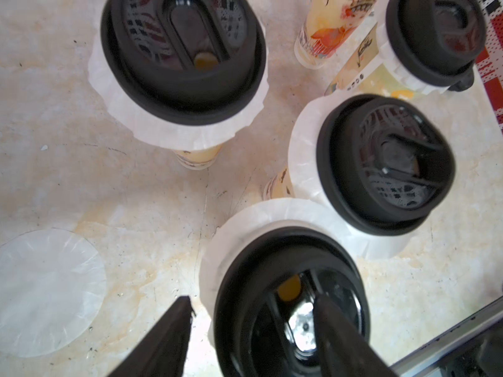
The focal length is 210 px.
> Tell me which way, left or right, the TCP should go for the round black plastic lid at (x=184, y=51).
Left.
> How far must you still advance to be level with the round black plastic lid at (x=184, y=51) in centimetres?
~6.1 cm.
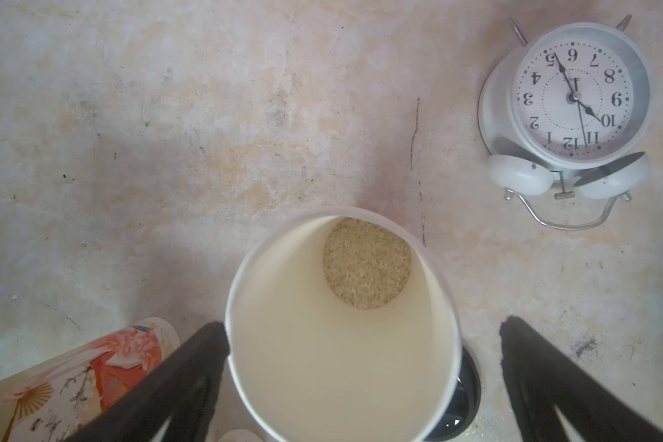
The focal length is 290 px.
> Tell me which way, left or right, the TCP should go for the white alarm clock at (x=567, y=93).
Right.
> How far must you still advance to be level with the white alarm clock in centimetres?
~16.4 cm.
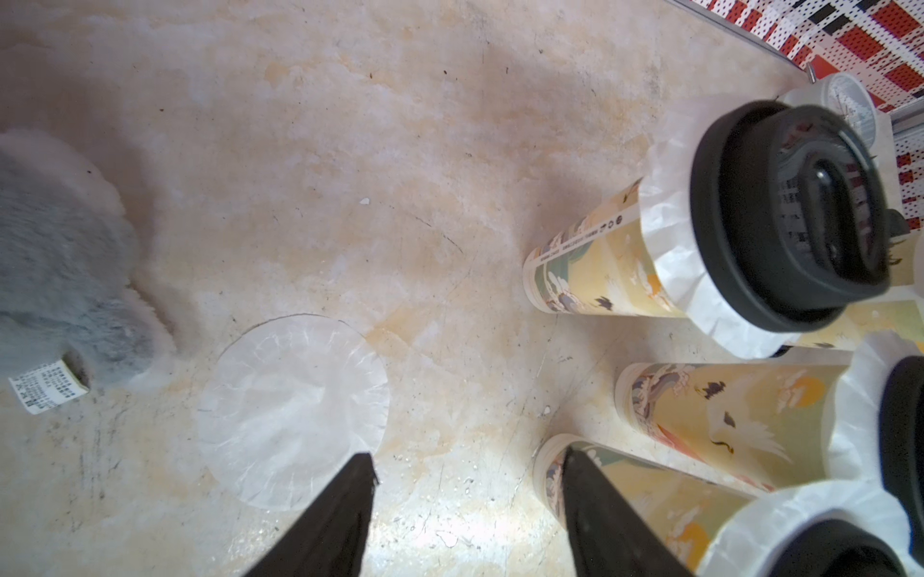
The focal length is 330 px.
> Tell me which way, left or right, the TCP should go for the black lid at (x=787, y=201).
Right.
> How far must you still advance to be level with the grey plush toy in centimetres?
~9.6 cm.
